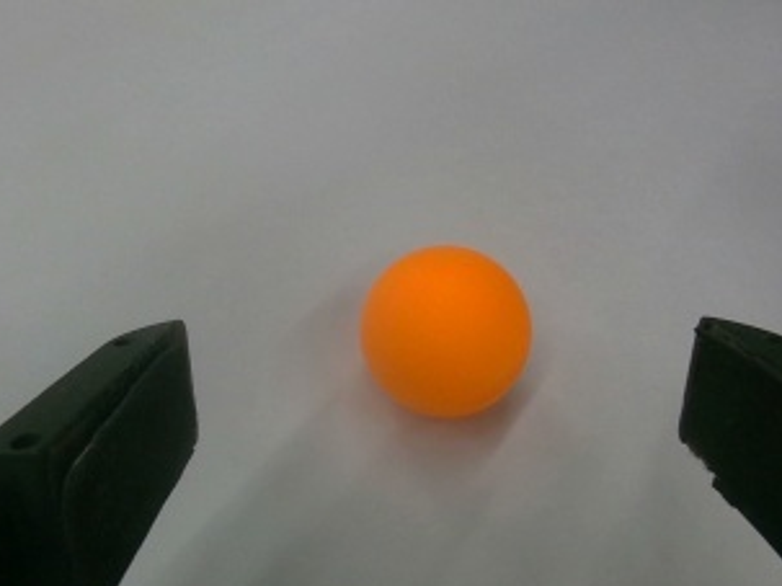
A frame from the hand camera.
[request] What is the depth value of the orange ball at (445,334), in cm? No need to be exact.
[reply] It's roughly 12 centimeters from the lens.
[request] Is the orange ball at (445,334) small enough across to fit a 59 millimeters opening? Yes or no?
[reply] yes
